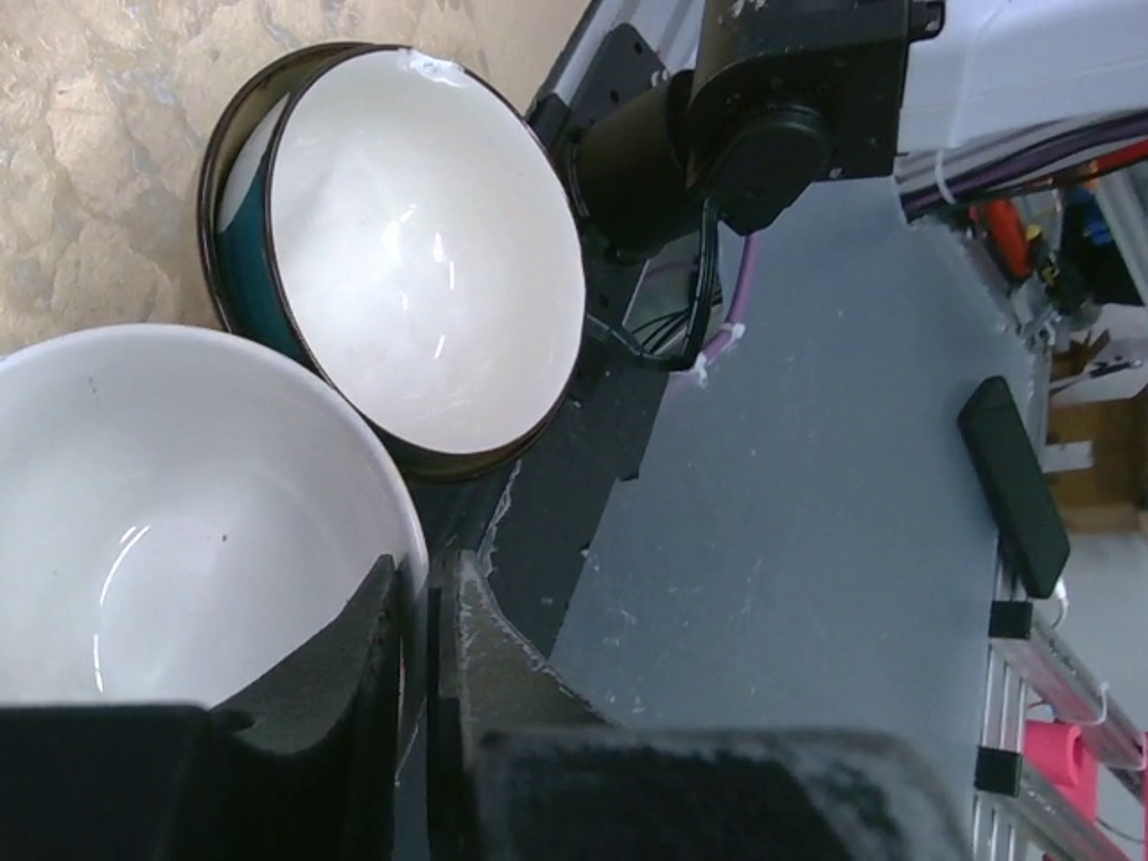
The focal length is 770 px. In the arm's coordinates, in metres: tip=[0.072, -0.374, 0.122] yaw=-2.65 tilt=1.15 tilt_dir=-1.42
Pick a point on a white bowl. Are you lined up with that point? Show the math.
White bowl: at (130, 512)
Spot straight below the gripper: (225, 579)
Error right in the picture ≈ -0.044 m
Error up in the picture ≈ 0.011 m
Picture right, in the arm's axes = (cos(yaw), sin(yaw)) = (cos(-2.65), sin(-2.65)) = (-0.882, -0.472)
Picture up, in the arm's axes = (-sin(yaw), cos(yaw)) = (0.472, -0.882)
Move = error right · picture right + error up · picture up = -0.044 · (-0.882, -0.472) + 0.011 · (0.472, -0.882) = (0.044, 0.011) m
Target = tip + move = (0.072, -0.374) + (0.044, 0.011) = (0.116, -0.363) m
Distance to move = √(0.044² + 0.011²) = 0.045 m
Lined up (within 0.02 m)? 0.045 ≥ 0.02, so no
